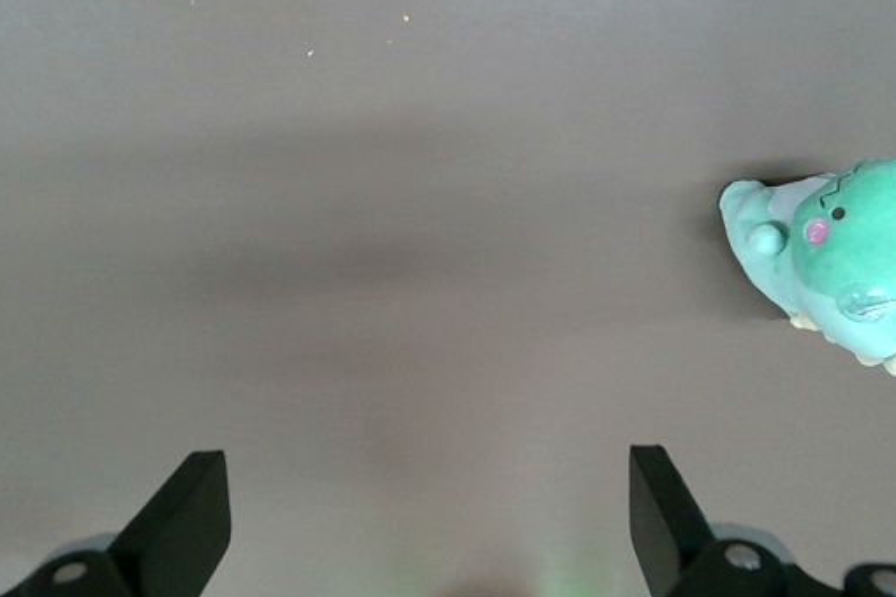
how far forward must the claw go to be level with the plush toy at [866, 254]
[millimetres] Format: JSON
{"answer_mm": 234}
Looking through the gripper camera, what's the vertical distance between the gripper's aim line and the plush toy at [866, 254]? [millimetres] Format: JSON Count down as positive.
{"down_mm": -8}
Which direction and how far sideways to align the fingertips with the plush toy at [866, 254]? [millimetres] Format: JSON Use signs: + is right.
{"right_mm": 244}
